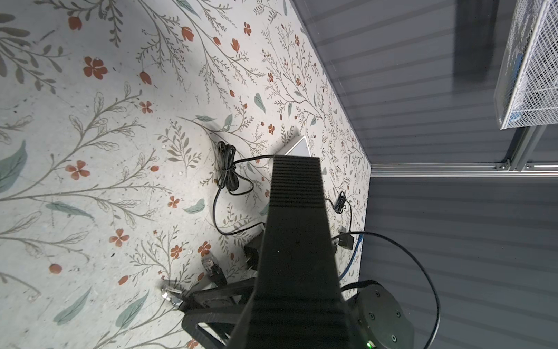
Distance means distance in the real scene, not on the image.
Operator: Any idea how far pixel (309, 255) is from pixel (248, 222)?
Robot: That's roughly 28.5 centimeters.
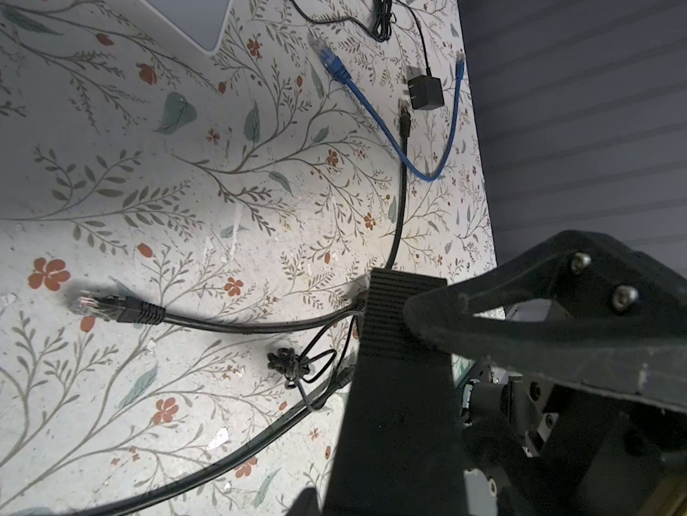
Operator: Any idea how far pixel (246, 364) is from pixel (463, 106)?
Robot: That's roughly 55.1 centimeters.
